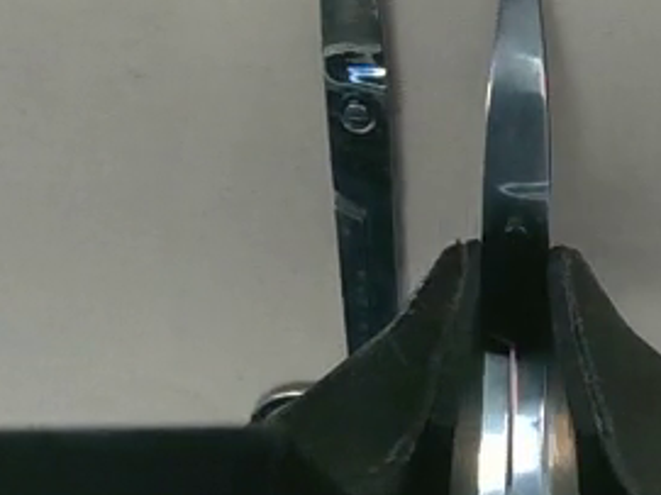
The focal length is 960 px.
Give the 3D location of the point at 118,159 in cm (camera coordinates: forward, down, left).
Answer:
(17.0, -1.5, 3.5)

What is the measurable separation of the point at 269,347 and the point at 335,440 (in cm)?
10.9

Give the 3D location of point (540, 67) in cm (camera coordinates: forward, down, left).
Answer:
(13.8, -2.7, -3.1)

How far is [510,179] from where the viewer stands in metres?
0.147

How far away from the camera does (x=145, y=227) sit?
0.177 metres

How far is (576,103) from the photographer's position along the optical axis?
0.463 ft

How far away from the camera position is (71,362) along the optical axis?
0.203 metres

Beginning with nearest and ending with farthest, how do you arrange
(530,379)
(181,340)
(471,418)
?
(471,418), (530,379), (181,340)

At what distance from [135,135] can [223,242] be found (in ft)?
0.078

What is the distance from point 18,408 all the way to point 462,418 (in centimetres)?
13.8

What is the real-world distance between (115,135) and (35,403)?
72mm

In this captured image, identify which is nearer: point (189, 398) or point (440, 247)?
point (440, 247)

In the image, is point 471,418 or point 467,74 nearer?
point 471,418

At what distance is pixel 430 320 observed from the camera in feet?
0.366

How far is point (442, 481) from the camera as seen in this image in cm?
8.0

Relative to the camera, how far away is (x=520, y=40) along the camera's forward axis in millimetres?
136

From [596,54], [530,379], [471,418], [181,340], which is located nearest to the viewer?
[471,418]

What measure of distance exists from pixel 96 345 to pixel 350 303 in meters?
0.055

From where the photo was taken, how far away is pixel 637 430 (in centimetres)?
7.8

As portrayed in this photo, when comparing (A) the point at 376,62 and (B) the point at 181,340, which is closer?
(A) the point at 376,62

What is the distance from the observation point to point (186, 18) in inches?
5.92

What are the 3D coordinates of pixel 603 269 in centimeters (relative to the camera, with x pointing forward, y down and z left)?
(15.7, 0.4, -4.6)
